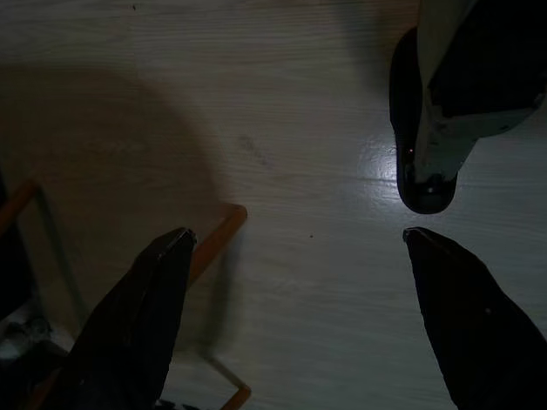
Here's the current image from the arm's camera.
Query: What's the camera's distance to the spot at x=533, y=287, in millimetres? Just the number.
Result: 469
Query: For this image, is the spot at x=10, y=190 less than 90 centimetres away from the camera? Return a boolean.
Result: True
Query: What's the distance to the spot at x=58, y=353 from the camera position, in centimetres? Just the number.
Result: 84.6
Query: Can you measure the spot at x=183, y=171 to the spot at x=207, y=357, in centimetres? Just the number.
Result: 37.2
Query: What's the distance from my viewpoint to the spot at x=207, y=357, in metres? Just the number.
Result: 0.683
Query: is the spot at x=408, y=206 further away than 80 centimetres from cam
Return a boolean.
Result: False
